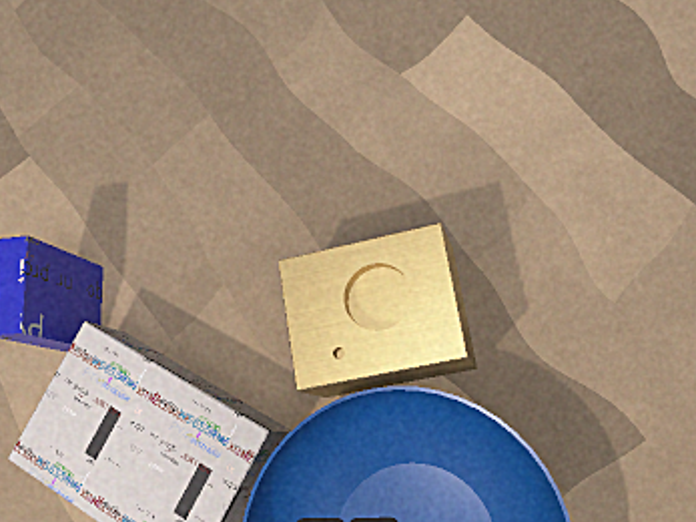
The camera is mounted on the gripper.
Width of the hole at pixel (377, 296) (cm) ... 3 cm
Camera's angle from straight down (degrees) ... 20 deg
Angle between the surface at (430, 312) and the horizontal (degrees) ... 0 deg
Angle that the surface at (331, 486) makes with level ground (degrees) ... 27 deg
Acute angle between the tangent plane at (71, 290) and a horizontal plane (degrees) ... 90 deg
